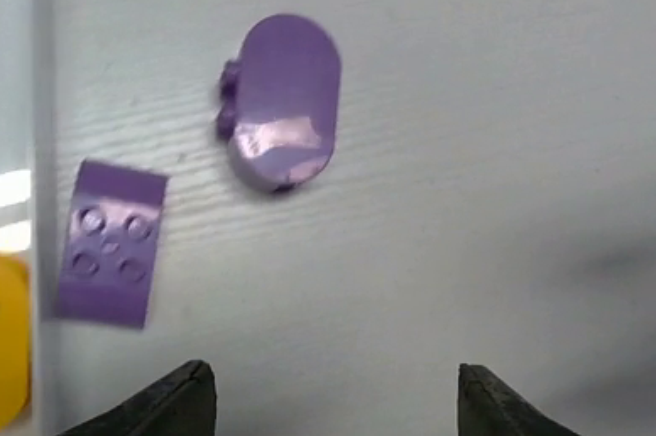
If this photo were rotated a quarter turn anticlockwise, which part would the small purple lego at <117, 203> end up in, bottom or top?

bottom

Someone sees this photo reflected in a mirror. Which half, right or left, should they look at to find the small purple lego at <117, 203>?

right

